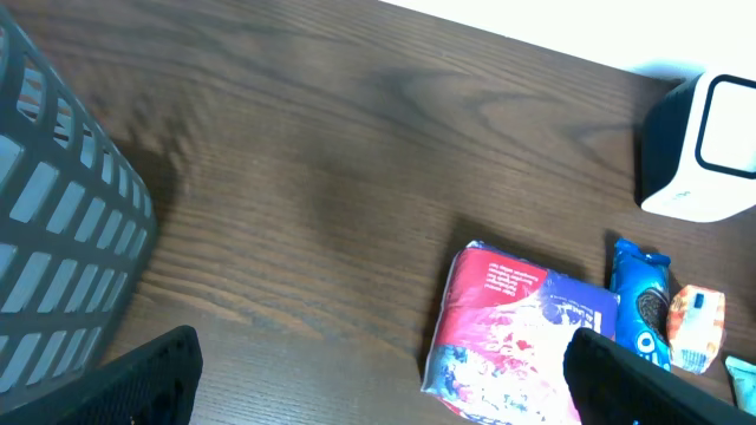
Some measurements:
How far do the arm's fingertips sit from the blue biscuit packet at pixel (639, 273) (cm)? Number only.

33.2

how much further forward from the gripper tips to the basket at pixel (77, 217)
Measure in cm. Number only.

12.9

How much lateral travel brings the tool tip in line with the basket at pixel (77, 217) (cm)?

left 17.9

